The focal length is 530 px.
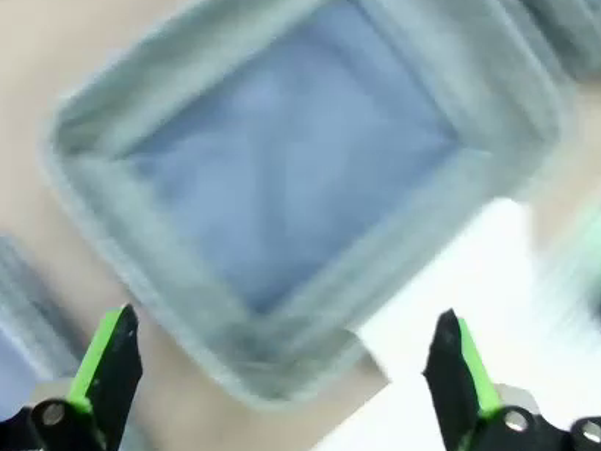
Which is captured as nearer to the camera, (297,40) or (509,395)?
(509,395)

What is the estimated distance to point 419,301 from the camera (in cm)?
32.4

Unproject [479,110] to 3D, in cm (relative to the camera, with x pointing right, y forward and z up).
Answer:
(13.9, 38.7, 8.6)

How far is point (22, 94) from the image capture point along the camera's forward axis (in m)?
0.368

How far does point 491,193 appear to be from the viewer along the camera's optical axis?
0.365 meters

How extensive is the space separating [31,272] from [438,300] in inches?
11.44

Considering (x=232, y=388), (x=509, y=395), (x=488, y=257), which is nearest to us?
(x=509, y=395)

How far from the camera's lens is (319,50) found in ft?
1.294

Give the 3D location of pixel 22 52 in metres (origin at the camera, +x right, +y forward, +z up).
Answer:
(-0.220, 0.369, 0.138)

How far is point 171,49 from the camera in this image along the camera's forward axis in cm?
31.2

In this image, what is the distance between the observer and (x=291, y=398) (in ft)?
0.989

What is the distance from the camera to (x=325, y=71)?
395mm

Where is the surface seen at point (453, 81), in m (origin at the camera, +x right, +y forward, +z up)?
(0.119, 0.389, 0.109)

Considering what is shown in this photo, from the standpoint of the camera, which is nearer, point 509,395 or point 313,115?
point 509,395

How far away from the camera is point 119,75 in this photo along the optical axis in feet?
0.946

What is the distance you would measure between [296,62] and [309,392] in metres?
0.239

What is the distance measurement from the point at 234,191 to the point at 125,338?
253 mm

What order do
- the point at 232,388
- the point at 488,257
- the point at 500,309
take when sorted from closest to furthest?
1. the point at 232,388
2. the point at 488,257
3. the point at 500,309

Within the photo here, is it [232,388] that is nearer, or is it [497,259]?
[232,388]

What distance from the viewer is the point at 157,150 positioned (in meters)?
0.373

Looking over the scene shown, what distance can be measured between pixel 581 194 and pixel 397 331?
0.789ft

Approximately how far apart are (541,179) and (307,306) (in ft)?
0.610

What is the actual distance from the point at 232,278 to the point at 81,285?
0.113m
